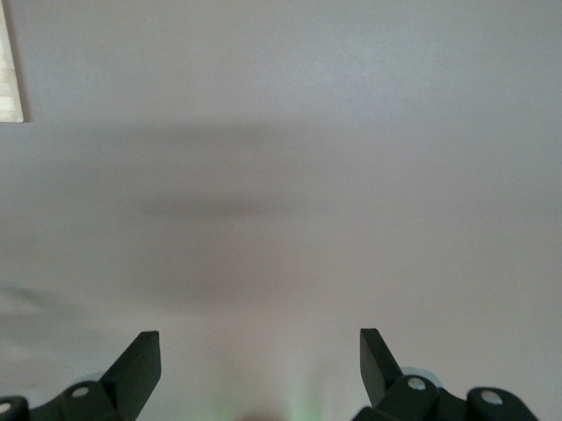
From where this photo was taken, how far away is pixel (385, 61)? About 472 millimeters from the camera.
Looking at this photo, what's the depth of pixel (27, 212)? Roughly 557 millimeters.
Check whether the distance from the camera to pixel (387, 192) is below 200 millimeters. nope
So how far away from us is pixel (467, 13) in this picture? It's 451 millimeters away.
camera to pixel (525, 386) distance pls Roughly 637 millimeters from the viewpoint.
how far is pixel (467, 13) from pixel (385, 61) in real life About 121 millimeters.
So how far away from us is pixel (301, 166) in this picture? Close to 522 millimeters.
